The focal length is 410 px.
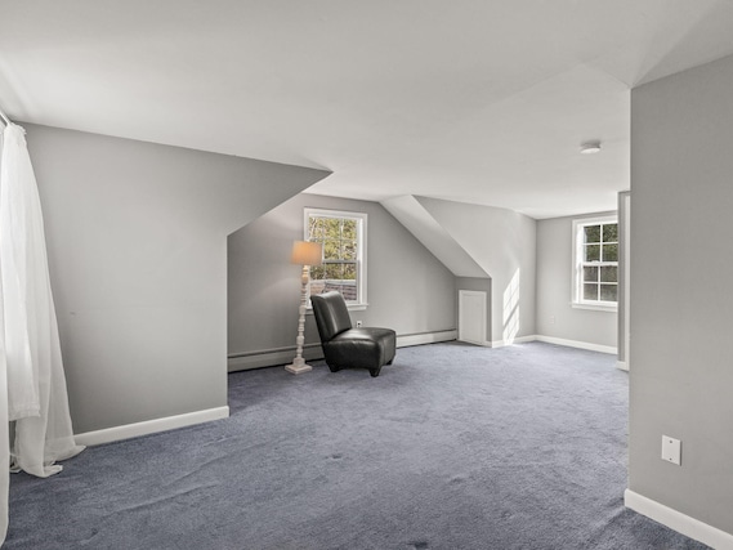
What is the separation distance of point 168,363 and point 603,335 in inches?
226

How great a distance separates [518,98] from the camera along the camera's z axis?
7.50ft

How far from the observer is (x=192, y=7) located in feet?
4.84

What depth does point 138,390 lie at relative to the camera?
9.88 ft

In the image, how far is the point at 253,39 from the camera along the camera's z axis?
169 centimetres

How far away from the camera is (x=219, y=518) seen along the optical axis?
6.61ft

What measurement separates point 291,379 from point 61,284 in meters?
2.35

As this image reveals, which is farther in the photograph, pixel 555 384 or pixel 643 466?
pixel 555 384

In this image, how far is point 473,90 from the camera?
2.18 meters

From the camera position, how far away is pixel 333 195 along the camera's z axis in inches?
212

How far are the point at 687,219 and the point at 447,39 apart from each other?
4.42ft

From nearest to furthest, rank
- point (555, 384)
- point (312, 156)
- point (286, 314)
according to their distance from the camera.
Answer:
point (312, 156) → point (555, 384) → point (286, 314)

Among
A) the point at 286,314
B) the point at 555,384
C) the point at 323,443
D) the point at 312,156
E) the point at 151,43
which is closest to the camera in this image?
the point at 151,43

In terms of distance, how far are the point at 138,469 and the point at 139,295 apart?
3.88 feet

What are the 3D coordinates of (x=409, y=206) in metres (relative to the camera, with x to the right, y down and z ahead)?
(0.57, -0.92, 5.54)

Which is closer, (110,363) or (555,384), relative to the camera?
(110,363)

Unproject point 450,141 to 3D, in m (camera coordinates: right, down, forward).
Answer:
(0.62, -1.00, 3.07)

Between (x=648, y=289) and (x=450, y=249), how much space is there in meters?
4.15

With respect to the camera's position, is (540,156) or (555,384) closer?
(540,156)

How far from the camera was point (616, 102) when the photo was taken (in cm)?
233

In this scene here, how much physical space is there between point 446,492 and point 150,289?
2.44 meters

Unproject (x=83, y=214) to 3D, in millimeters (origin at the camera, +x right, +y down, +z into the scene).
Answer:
(-1939, -414, 2832)

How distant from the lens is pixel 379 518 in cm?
200
